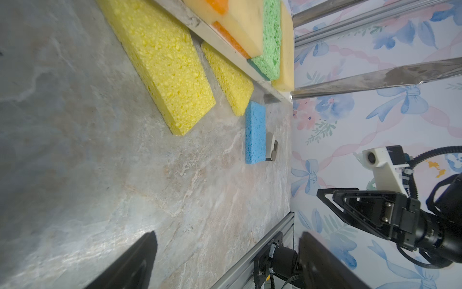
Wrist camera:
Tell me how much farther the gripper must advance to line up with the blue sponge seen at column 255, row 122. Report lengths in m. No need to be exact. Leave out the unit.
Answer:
0.27
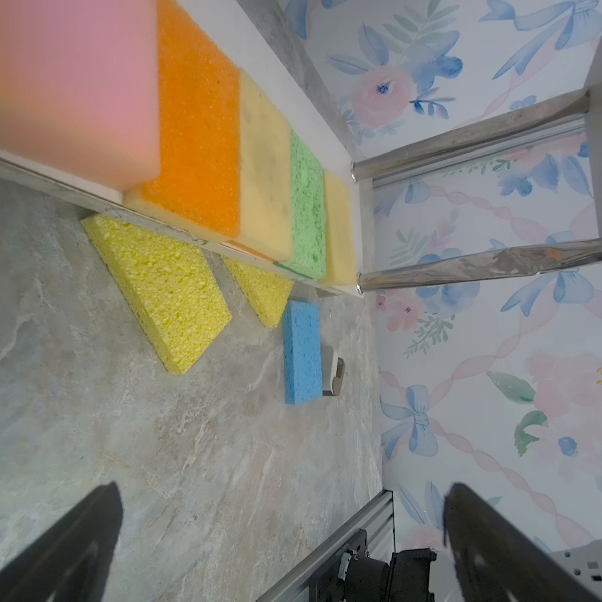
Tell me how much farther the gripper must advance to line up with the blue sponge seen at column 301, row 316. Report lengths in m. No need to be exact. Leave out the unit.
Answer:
0.32
